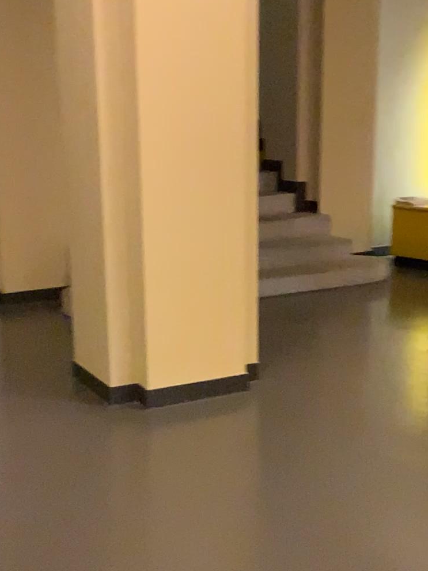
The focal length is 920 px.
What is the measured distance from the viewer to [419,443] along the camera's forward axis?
3817 millimetres

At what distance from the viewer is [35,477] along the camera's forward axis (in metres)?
3.48

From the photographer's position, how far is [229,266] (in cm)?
437

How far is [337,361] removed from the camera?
4.98 metres

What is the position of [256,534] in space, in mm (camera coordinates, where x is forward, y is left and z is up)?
(3027, -139, -828)

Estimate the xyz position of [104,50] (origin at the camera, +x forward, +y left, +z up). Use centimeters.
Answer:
(406, 48, 102)

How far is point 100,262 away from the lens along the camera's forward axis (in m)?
4.35

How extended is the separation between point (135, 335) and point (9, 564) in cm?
156

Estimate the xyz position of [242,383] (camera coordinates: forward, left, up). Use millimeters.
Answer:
(4570, -143, -488)

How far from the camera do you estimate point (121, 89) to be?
4.04m

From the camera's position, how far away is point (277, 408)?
14.0ft

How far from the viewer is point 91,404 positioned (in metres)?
4.31

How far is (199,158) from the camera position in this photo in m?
4.17
